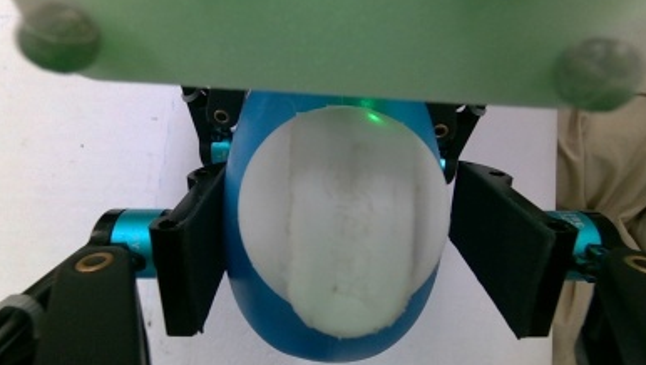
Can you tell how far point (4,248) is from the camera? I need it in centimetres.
26.9 centimetres or so.
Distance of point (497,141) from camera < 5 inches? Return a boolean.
False
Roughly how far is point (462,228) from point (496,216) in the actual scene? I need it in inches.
roughly 0.9 inches
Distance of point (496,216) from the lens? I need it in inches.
3.6 inches or so.
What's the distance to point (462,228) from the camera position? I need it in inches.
4.5 inches from the camera.
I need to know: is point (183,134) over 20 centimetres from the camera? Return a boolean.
True
